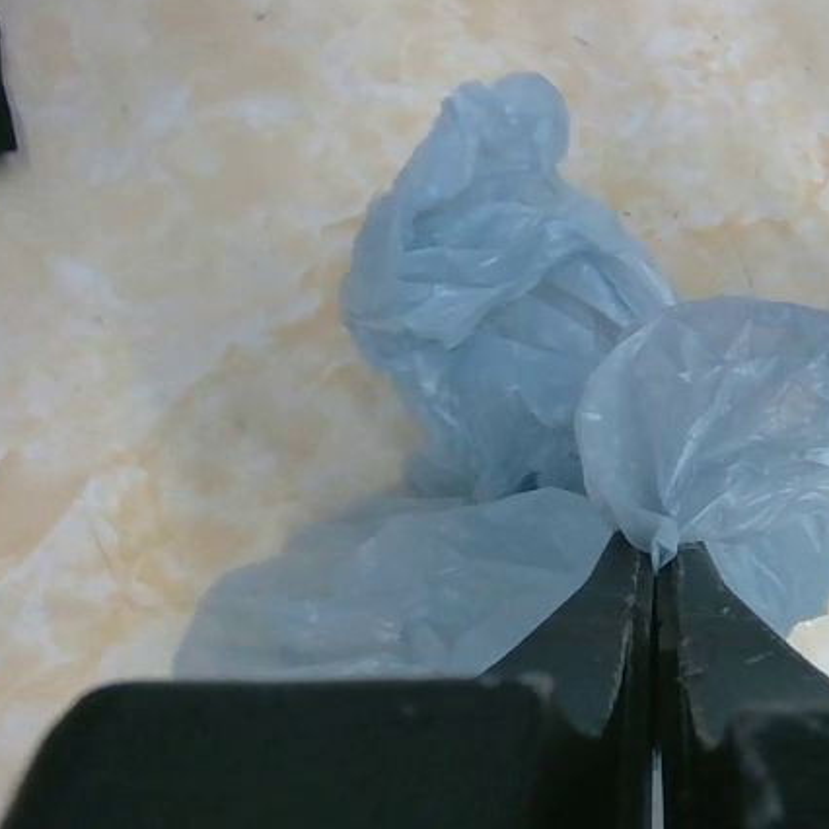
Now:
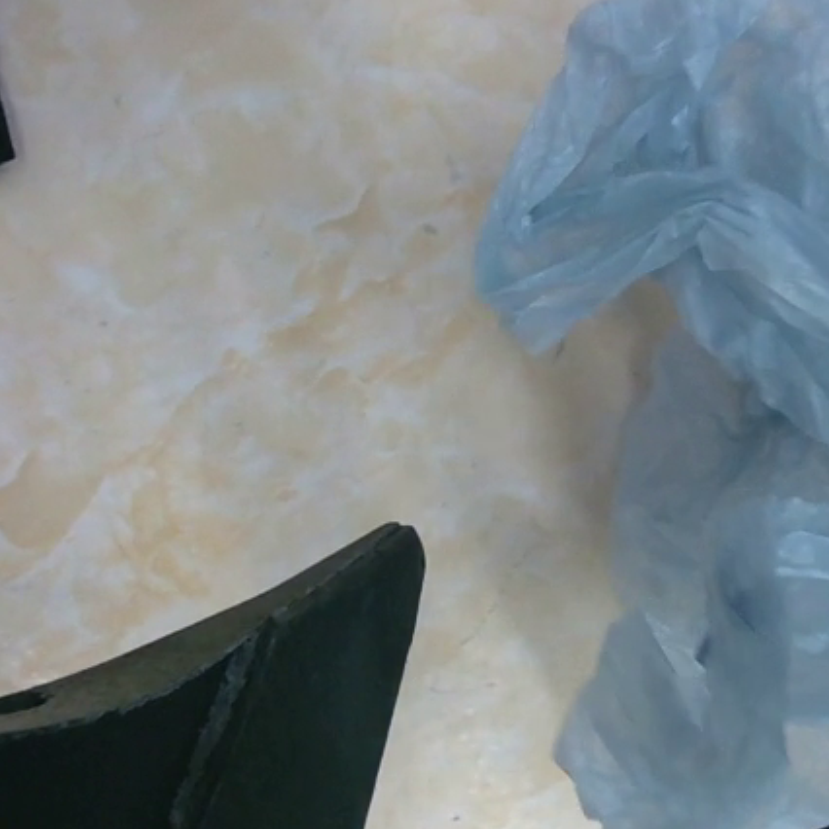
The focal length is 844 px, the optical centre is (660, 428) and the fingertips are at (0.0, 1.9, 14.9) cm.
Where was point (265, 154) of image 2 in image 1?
[273, 159]
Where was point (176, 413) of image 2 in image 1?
[171, 410]
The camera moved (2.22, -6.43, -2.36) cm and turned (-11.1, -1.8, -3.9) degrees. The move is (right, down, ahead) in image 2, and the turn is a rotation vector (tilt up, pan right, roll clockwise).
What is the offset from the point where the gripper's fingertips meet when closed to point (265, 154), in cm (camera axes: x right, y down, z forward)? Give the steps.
Same point in image 1: (273, 159)
Lens distortion: small
Without the rotation = (273, 159) rotated by (11.1, 1.8, 3.9) degrees = (298, -58)
Disparity in y = -58 − 154 = -212 px
Pixels from centre = -58 − 428 = -486 px
Depth = (focal length × move down − pixels from centre × move ahead) ÷ disparity = (844 × (-6.43) − (-486) × (-2.36)) ÷ (-212) = (-5426.92 − 1146.96) ÷ (-212) = -6573.88 ÷ (-212) = 31.0 cm
Right of the camera ≈ -14.6 cm
Down from the camera ≈ -10.2 cm
Offset = (right, down, depth) − fingertips = (-14.6, -10.2, 31.0) − (0.0, 1.9, 14.9) = (-14.6, -12.1, 16.1) cm
If I closed now, would that point be between the fingertips? no
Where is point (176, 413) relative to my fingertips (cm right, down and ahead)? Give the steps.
Same point in image 1: (171, 410)
Lens distortion: small
Without the rotation = (171, 410) rotated by (11.1, 1.8, 3.9) degrees = (201, 212)
Disparity in y = 212 − 413 = -201 px
Pixels from centre = 212 − 428 = -216 px
Depth = (focal length × move down − pixels from centre × move ahead) ÷ disparity = (844 × (-6.43) − (-216) × (-2.36)) ÷ (-201) = (-5426.92 − 509.76) ÷ (-201) = -5936.68 ÷ (-201) = 29.5 cm
Right of the camera ≈ -17.1 cm
Down from the camera ≈ -0.5 cm
Offset = (right, down, depth) − fingertips = (-17.1, -0.5, 29.5) − (0.0, 1.9, 14.9) = (-17.1, -2.4, 14.6) cm
If I closed now, would that point be between the fingertips? no
